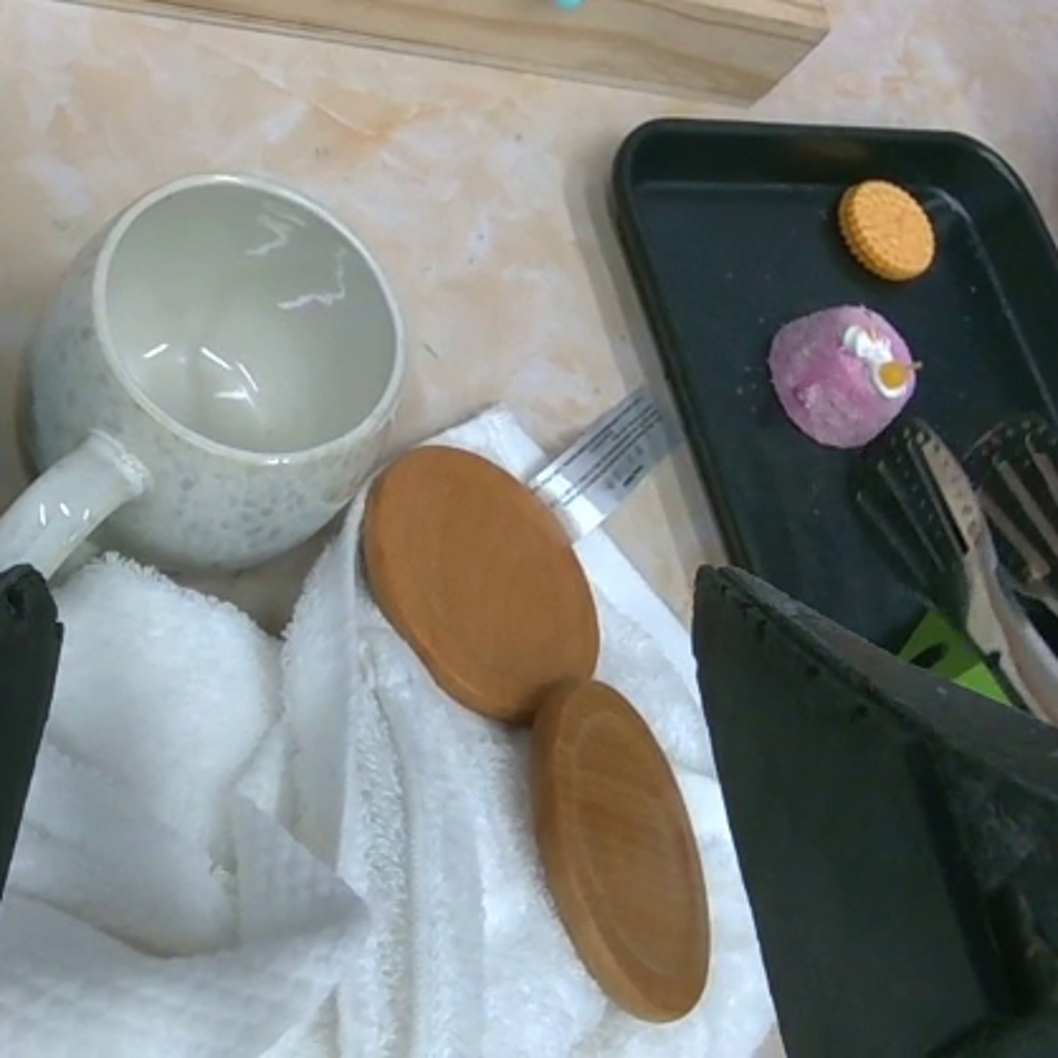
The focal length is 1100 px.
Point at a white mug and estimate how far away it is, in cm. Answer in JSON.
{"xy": [216, 360], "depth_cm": 33.6}
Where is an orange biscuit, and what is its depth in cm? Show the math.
Position in the image: (887, 229)
Opposite edges: (863, 182), (910, 277)
Size in the image = sqrt((910 - 863)**2 + (277 - 182)**2) = 106 px
Actual size ~ 4.7 cm
Depth = focal length * actual size / size in the image = 1100 * 4.7 / 106 = 48.8 cm
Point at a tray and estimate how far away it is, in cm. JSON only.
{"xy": [730, 186], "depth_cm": 47.0}
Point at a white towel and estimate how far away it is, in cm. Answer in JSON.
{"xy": [380, 955], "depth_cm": 22.0}
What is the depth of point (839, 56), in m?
0.537
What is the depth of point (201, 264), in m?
0.294
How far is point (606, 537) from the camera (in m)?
0.376
